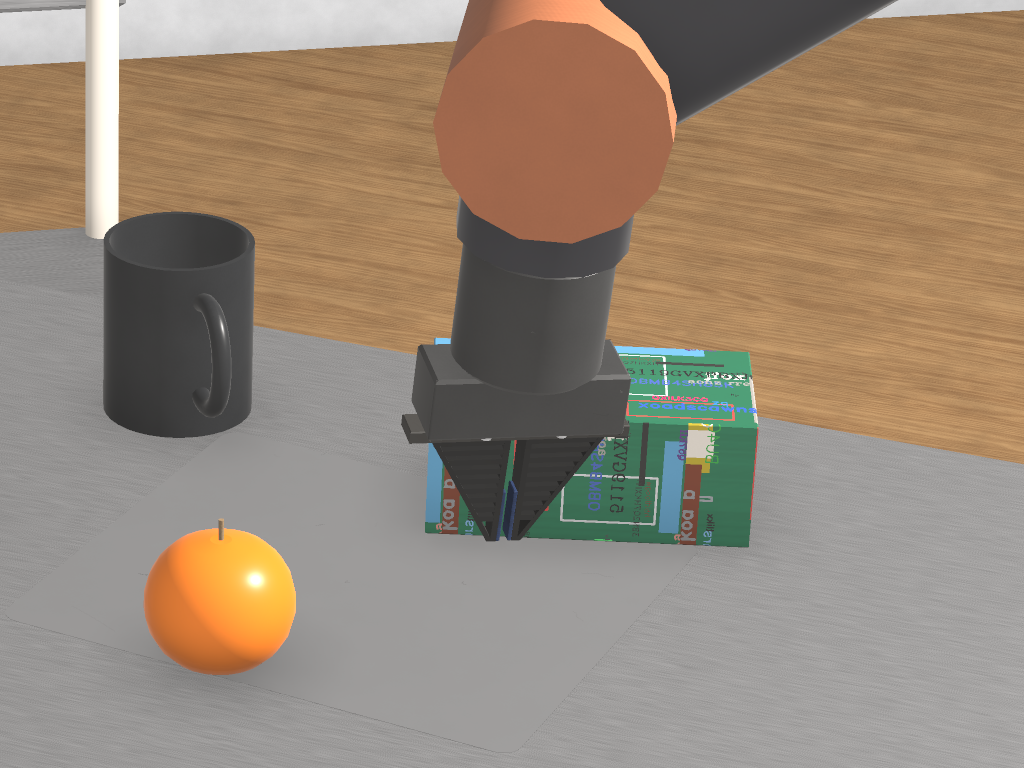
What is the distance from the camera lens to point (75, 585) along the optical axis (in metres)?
1.814

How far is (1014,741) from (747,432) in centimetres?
22.3

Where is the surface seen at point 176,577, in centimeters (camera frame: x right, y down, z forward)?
(-15.2, 8.8, 171.2)

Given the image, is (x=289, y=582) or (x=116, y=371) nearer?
(x=289, y=582)

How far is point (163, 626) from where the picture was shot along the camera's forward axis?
5.629 feet

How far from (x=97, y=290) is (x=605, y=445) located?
1333 millimetres

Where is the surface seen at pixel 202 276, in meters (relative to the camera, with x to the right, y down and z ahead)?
(-0.158, -0.055, 1.928)

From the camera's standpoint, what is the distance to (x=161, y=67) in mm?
4908

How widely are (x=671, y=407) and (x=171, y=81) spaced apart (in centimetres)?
306.5

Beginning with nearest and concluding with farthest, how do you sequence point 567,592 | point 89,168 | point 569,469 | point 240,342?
1. point 569,469
2. point 567,592
3. point 240,342
4. point 89,168

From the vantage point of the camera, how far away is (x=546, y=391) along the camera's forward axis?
5.262 ft

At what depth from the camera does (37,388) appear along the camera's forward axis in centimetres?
201.0

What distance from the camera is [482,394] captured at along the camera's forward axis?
5.304ft

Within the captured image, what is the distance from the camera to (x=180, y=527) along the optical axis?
1.873 meters

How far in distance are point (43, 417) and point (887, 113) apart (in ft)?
9.901

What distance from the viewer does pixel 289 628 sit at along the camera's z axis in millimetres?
1735

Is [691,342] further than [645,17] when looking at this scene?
Yes
